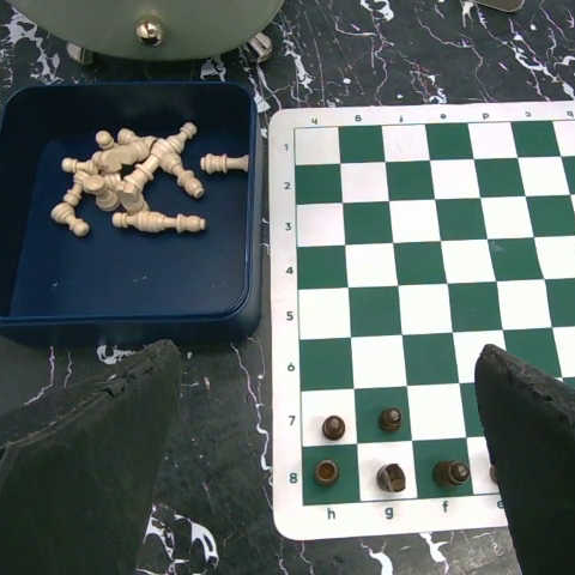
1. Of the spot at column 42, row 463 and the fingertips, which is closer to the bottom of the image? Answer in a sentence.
The spot at column 42, row 463 is closer to the bottom edge than the fingertips.
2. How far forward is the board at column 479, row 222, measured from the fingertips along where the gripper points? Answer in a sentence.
For the fingertips to be even with the board at column 479, row 222, the arm must advance 22.0 centimeters.
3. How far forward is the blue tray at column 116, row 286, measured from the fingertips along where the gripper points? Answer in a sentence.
For the fingertips to be even with the blue tray at column 116, row 286, the arm must advance 16.5 centimeters.
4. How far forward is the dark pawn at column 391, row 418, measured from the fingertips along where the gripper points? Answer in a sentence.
For the fingertips to be even with the dark pawn at column 391, row 418, the arm must advance 6.8 centimeters.
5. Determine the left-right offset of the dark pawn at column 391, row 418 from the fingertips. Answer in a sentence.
To line the gripper up with the dark pawn at column 391, row 418, it needs to move 3.9 centimeters to the right.
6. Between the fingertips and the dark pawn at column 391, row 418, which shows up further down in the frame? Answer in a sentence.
In the frame, the dark pawn at column 391, row 418 appears further down.
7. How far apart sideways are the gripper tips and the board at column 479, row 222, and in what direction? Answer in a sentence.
The side-to-side move that centers the gripper on the board at column 479, row 222 is 11.6 centimeters to the right.
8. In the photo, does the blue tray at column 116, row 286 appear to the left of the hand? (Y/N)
Y
